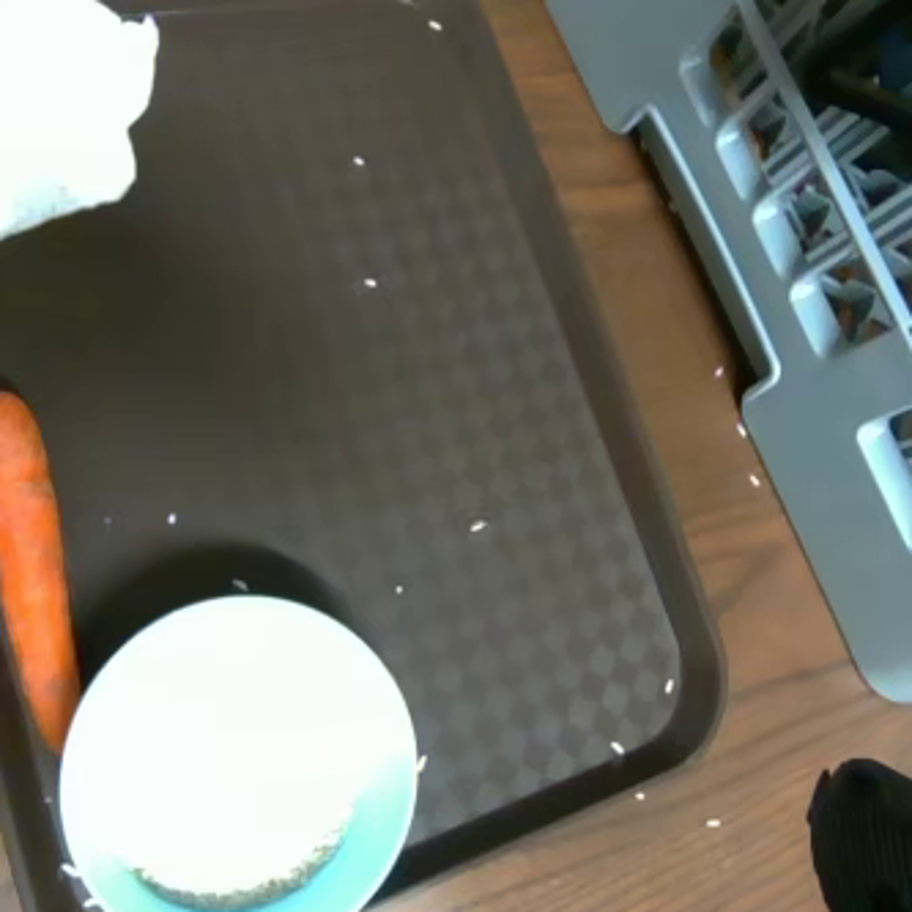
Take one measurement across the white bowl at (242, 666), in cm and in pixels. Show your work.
Actual span: about 11.9 cm
Edges: (61, 781), (414, 781)
Span in the image = 414 - 61 = 353 px
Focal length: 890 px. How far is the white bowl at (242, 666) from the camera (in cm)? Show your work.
Depth = focal length * actual span / span in the image = 890 * 11.9 / 353 = 30.0 cm
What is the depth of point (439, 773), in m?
0.365
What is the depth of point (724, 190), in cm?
41.3
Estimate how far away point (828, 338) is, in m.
0.398
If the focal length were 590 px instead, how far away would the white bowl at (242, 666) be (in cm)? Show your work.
Depth = focal length * actual span / span in the image = 590 * 11.9 / 353 = 19.9 cm
